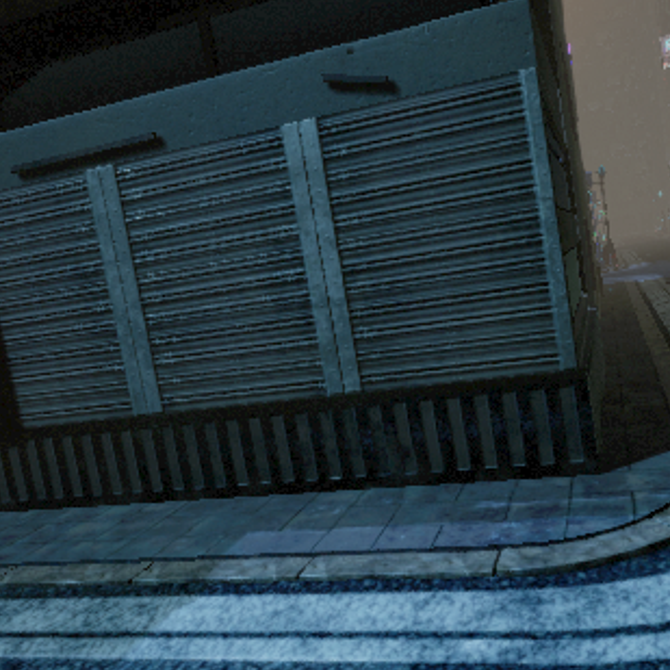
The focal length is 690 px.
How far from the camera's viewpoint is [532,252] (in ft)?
16.2

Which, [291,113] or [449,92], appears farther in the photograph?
[291,113]

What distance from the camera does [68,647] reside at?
4.17 metres

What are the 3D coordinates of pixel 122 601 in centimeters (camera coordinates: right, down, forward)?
(-135, 173, 472)

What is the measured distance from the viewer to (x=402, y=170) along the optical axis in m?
5.22

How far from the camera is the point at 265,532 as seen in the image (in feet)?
17.1

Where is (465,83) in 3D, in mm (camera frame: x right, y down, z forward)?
(967, -1830, 4949)

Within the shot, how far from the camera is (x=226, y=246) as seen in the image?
19.3 feet

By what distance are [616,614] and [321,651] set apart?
4.84 ft

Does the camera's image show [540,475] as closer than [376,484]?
Yes

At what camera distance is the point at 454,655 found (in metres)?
3.24

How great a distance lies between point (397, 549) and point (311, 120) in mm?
3253

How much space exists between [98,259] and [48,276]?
569mm

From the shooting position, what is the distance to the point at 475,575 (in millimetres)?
3978

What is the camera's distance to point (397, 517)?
499 cm

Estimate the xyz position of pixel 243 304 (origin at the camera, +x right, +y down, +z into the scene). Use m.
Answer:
(-0.72, -0.26, 5.89)

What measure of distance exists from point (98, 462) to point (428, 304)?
3497mm

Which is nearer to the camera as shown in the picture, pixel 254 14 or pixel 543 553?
pixel 543 553

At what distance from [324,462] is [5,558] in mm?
2585

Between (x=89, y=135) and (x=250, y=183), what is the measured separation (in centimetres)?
161

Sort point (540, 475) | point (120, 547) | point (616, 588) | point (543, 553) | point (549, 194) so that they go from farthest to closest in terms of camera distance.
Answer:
point (120, 547) > point (540, 475) > point (549, 194) > point (543, 553) > point (616, 588)

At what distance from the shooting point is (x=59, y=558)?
5.55 metres

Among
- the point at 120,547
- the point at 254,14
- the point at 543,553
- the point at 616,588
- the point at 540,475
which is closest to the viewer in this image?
the point at 616,588
